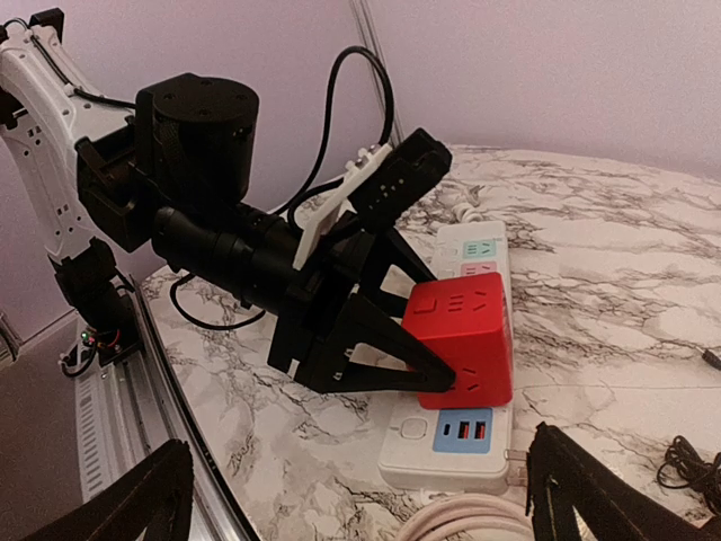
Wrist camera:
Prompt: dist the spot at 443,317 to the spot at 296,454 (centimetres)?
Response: 15.1 cm

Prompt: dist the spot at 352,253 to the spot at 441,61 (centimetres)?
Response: 72.4 cm

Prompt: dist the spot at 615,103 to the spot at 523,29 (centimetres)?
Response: 21.4 cm

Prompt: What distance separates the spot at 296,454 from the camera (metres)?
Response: 0.263 m

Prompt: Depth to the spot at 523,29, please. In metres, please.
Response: 0.572 m

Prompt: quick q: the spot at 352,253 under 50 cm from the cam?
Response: yes

